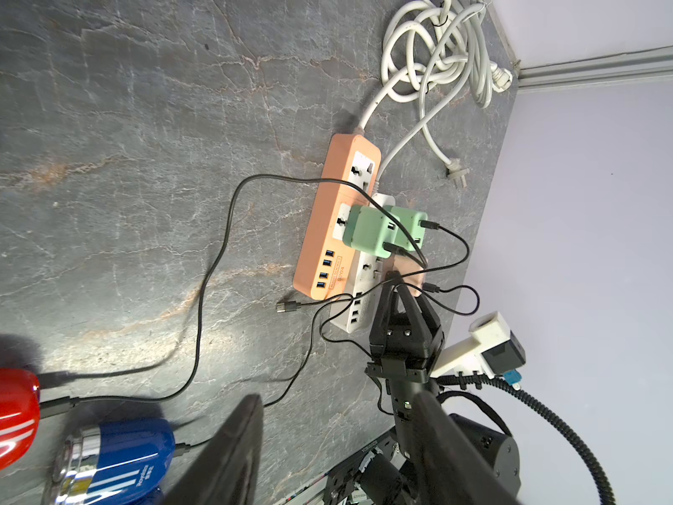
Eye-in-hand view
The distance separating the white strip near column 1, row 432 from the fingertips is 7.3 inches.
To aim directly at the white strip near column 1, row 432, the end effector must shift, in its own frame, down.
